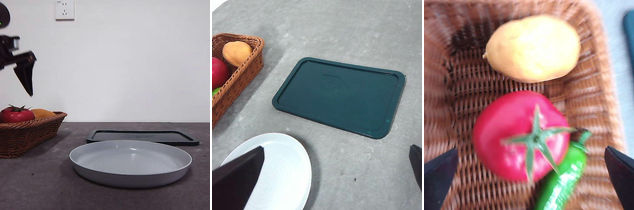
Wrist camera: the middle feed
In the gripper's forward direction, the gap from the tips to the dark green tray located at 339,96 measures 29.3 cm.
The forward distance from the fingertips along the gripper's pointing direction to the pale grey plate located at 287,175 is 17.1 cm.
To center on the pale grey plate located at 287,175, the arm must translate left.
